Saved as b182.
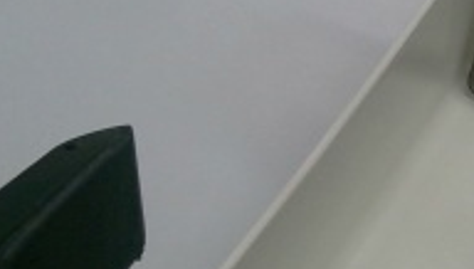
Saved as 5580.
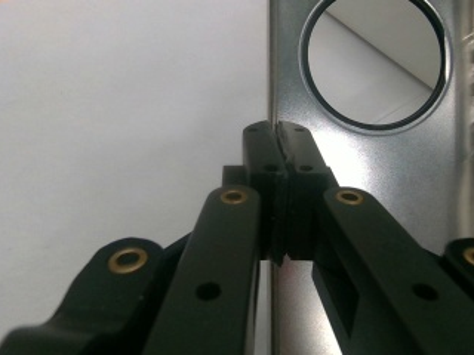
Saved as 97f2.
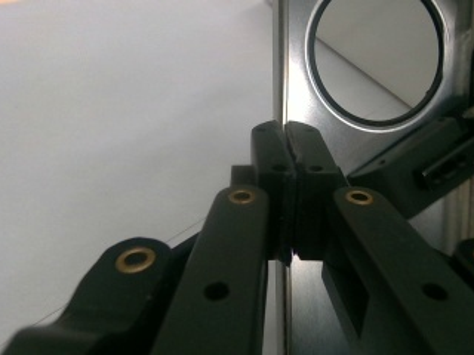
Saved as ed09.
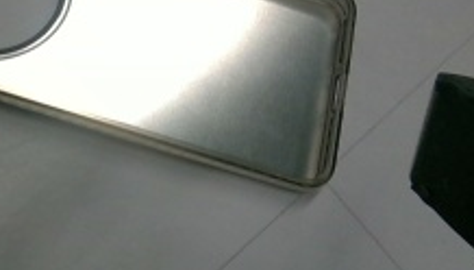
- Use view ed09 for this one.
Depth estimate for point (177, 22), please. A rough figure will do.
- roughly 17 centimetres
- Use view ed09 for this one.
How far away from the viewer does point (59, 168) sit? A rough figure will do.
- roughly 14 centimetres
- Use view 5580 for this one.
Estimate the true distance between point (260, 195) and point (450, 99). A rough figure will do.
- roughly 7 centimetres
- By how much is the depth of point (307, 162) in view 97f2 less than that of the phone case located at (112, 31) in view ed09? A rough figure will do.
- 7 centimetres
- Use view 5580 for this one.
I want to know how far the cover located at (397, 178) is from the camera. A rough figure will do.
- roughly 11 centimetres
